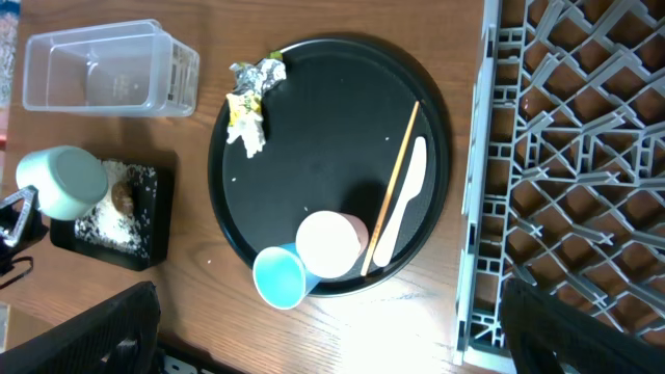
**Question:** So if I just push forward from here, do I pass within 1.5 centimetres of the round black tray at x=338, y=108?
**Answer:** no

